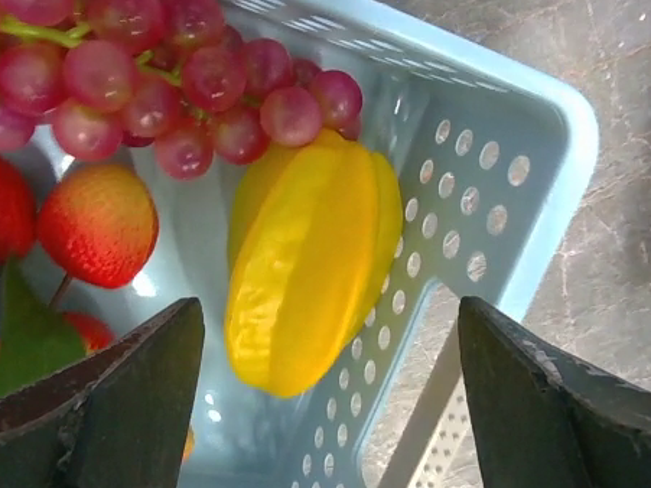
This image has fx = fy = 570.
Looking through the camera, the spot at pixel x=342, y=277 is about 16.7 cm away.
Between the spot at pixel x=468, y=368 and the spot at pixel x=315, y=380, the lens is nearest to the spot at pixel x=468, y=368.
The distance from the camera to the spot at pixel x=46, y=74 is 14.4 cm.
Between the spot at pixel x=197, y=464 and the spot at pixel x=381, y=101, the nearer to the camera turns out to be the spot at pixel x=381, y=101.
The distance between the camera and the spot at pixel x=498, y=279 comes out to 15.0 cm.
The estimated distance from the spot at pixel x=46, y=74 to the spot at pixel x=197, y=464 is 17.4 cm.
